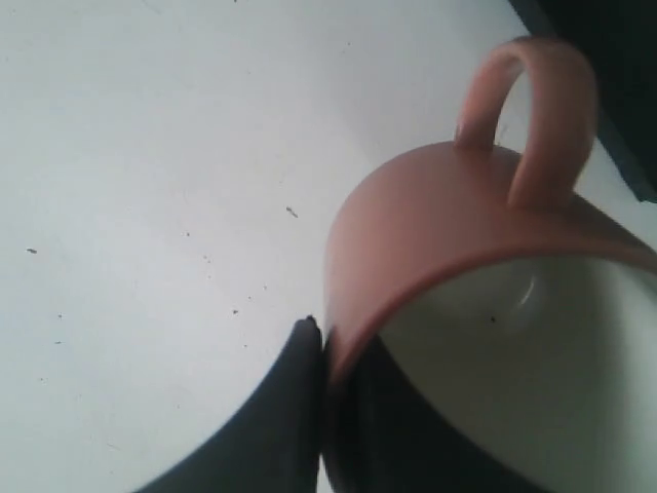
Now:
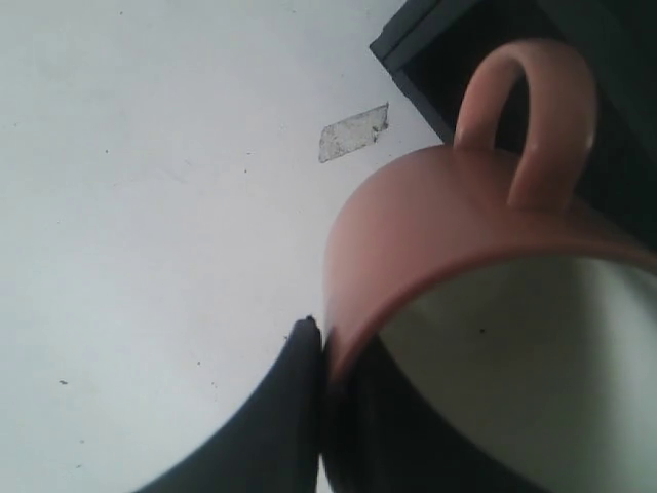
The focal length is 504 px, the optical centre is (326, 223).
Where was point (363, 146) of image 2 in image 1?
out of view
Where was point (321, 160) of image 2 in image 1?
out of view
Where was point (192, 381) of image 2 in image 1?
[181, 253]
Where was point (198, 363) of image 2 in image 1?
[187, 232]
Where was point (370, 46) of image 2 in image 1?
out of view
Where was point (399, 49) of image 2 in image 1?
out of view
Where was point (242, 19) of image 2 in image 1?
out of view
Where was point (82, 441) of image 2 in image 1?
[59, 313]
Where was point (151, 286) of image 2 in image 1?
[127, 140]
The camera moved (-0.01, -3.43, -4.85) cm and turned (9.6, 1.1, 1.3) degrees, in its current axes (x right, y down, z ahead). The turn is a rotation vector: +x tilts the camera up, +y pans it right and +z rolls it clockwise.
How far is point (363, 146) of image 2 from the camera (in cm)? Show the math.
Same point in image 1: out of view, so can't triangulate
Estimated depth ~ 32.2 cm
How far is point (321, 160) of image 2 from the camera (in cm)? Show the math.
Same point in image 1: out of view, so can't triangulate
Estimated depth ~ 31.9 cm
